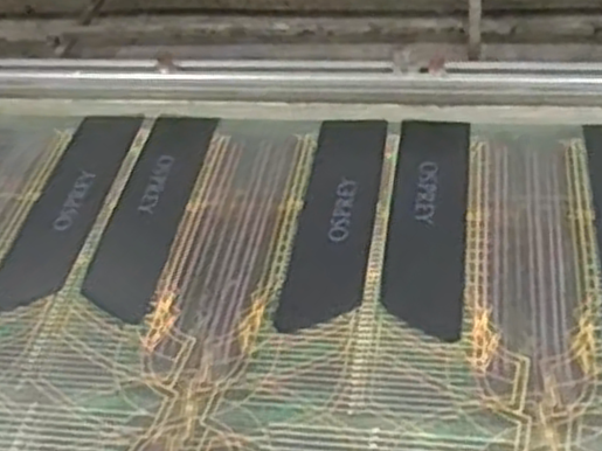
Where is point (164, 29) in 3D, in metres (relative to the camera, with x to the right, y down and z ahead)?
(-0.438, -0.628, 2.814)

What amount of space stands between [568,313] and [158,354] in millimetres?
486

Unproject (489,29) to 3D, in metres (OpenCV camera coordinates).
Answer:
(0.595, -0.618, 2.745)

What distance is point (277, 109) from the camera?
1387 millimetres

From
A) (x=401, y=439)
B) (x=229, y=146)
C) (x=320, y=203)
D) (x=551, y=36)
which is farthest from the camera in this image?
(x=551, y=36)

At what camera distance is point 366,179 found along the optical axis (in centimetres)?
123.0

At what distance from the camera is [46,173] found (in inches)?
51.32

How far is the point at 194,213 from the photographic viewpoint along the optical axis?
1214 millimetres

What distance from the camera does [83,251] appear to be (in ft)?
3.839

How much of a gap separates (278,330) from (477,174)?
38.3 cm

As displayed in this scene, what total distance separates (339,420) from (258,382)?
107mm

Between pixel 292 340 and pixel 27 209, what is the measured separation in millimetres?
473

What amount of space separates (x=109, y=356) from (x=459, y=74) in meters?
0.714

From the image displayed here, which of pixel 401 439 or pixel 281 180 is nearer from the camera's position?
pixel 401 439

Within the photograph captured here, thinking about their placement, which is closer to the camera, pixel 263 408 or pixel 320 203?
pixel 263 408

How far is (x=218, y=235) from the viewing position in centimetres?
118.0

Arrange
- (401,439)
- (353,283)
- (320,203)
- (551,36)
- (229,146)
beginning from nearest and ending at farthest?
(401,439) < (353,283) < (320,203) < (229,146) < (551,36)

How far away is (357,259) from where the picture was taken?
1.116 meters

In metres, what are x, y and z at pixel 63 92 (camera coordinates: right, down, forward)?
(-0.391, -0.219, 1.452)

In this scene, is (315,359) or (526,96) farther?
(526,96)

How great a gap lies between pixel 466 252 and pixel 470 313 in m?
0.102

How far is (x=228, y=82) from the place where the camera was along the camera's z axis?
1.434m

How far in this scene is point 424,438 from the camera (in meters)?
0.927
